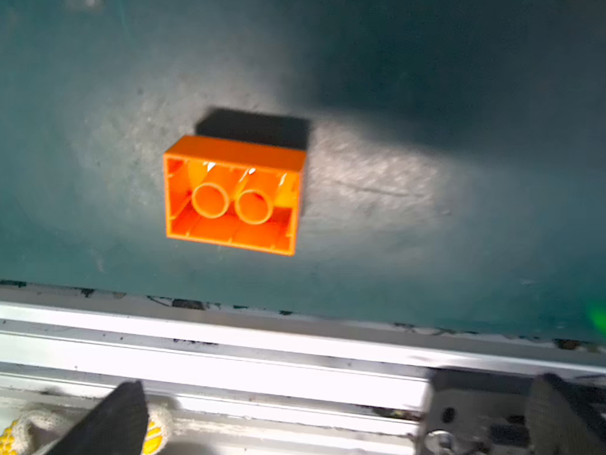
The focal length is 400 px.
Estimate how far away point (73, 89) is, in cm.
15.7
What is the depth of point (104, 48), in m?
0.150
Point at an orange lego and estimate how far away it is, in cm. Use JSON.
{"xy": [231, 182], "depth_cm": 14.7}
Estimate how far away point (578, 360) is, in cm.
18.7
